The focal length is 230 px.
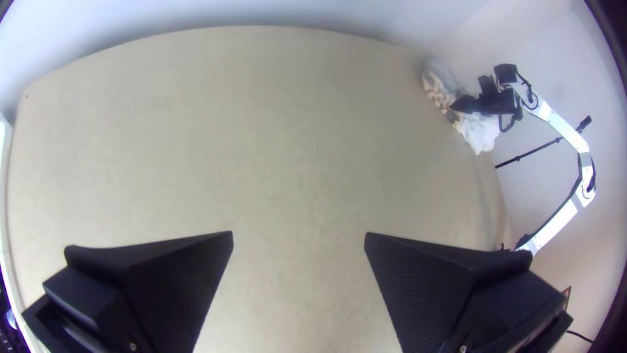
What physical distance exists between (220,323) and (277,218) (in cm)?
13.5

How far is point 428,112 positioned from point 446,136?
3.02 inches

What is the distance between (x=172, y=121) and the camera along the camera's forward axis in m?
0.24

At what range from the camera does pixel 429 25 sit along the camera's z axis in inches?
25.82

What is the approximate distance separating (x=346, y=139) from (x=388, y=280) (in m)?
0.26

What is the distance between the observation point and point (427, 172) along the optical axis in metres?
0.38

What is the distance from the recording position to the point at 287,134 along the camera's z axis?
28.8 centimetres

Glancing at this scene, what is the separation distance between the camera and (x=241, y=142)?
0.861ft

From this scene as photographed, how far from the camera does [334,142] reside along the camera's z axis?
312 millimetres

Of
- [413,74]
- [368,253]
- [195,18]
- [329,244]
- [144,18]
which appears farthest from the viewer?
[413,74]

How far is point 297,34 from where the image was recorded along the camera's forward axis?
0.36 metres

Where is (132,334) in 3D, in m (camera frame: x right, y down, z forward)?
(-0.042, 0.039, 0.035)

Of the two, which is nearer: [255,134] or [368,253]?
[368,253]

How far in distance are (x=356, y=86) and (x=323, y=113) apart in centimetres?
11.0

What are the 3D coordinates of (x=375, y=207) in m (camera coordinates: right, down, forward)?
(0.111, 0.038, 0.306)

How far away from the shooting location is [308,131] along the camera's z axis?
0.30 m

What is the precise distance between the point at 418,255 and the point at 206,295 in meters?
0.08

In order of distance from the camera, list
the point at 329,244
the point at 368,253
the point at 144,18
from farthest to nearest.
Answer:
the point at 144,18
the point at 329,244
the point at 368,253

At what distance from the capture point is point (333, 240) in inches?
10.44

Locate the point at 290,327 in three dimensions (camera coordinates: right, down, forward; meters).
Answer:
(-0.008, 0.167, 0.220)

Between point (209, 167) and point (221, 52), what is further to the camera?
point (221, 52)

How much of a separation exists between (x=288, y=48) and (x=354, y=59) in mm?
146

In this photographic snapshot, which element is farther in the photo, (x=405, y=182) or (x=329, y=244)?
(x=405, y=182)
